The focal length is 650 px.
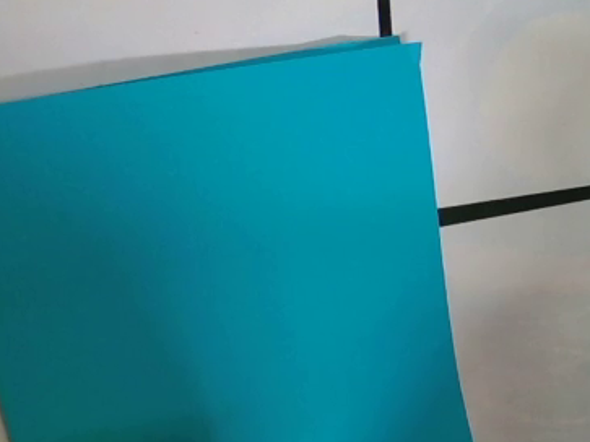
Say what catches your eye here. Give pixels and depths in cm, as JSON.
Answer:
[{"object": "paper", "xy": [202, 241], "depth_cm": 9.7}]

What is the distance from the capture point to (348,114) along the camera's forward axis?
12.1 cm

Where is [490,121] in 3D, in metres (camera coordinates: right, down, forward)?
(0.044, -0.023, 0.156)

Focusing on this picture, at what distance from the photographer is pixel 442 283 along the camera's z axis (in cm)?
14.1

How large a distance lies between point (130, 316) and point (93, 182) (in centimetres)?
1.9

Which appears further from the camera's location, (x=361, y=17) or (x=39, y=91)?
(x=361, y=17)

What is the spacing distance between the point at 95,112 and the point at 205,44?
0.89 inches

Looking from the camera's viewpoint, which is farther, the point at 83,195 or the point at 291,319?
the point at 291,319

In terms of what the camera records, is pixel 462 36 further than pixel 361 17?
Yes

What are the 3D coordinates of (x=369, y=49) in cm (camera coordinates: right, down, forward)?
(1.4, -3.2, 12.5)

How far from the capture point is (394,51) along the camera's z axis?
0.426 feet

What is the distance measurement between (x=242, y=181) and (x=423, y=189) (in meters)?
0.048

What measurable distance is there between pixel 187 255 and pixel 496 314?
9.1cm

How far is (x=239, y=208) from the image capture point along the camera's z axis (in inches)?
4.04

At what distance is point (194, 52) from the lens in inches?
3.83

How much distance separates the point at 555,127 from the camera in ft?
0.587

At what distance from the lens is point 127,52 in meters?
0.089

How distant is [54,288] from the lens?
80mm
